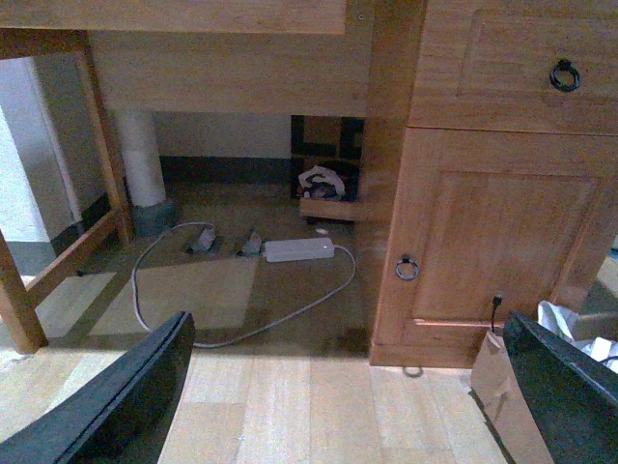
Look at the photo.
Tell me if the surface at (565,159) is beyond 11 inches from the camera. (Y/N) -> Y.
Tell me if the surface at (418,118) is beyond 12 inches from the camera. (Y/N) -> Y.
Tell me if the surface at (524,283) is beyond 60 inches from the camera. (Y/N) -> N.
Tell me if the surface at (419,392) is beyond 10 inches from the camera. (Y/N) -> Y.
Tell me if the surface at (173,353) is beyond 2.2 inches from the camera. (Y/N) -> Y.
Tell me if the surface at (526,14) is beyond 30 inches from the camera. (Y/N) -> N.
